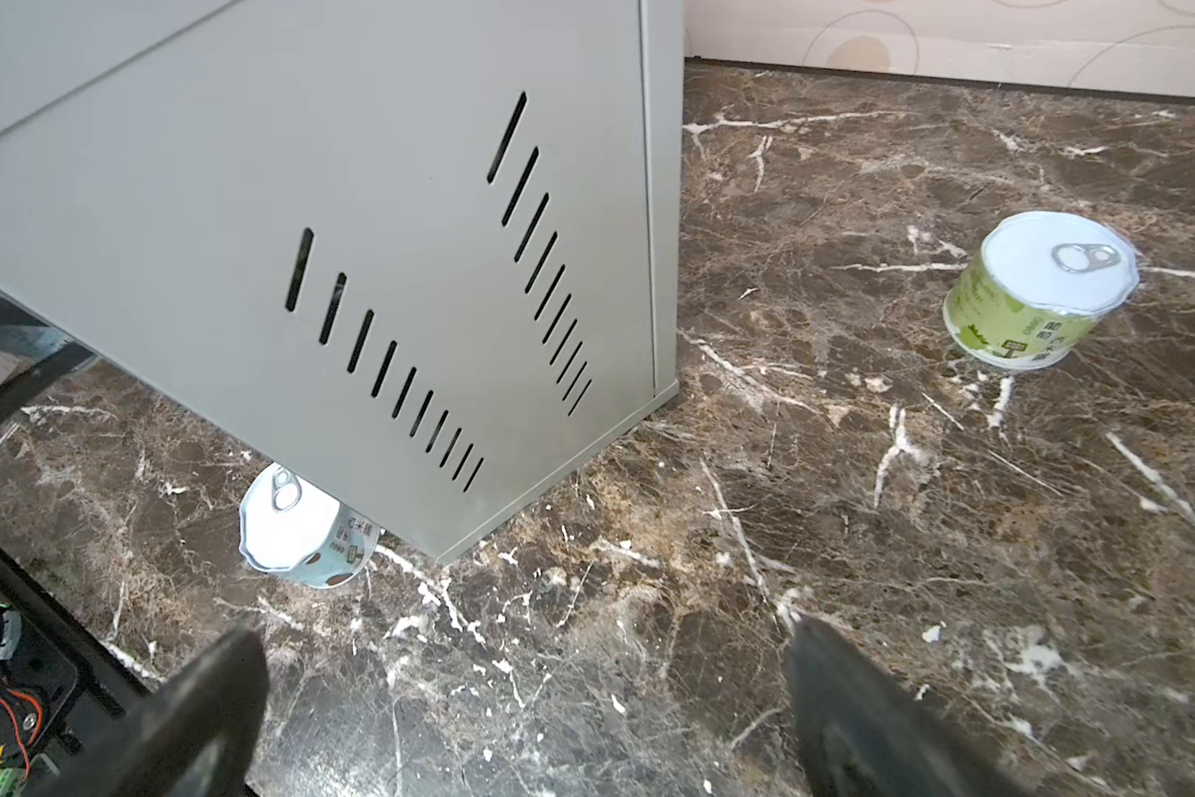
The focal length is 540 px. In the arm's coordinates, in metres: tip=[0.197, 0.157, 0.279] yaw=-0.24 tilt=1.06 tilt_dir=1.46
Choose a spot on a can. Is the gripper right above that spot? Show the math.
Can: at (1049, 274)
Where the gripper would land: (629, 698)
Gap right in the image ~ 0.279 m
Gap up in the image ~ 0.199 m
Image right, in the arm's axes = (cos(yaw), sin(yaw)) = (cos(-0.24), sin(-0.24)) = (0.971, -0.238)
Image up, in the arm's axes = (-sin(yaw), cos(yaw)) = (0.238, 0.971)
Move = gap right * image right + gap up * image up = 0.279 * (0.971, -0.238) + 0.199 * (0.238, 0.971) = (0.318, 0.127) m
Goal = tip + move = (0.197, 0.157) + (0.318, 0.127) = (0.515, 0.284) m
Length of the move = sqrt(0.318**2 + 0.127**2) = 0.342 m
Lined up (within 0.02 m)? 0.342 >= 0.02, so no
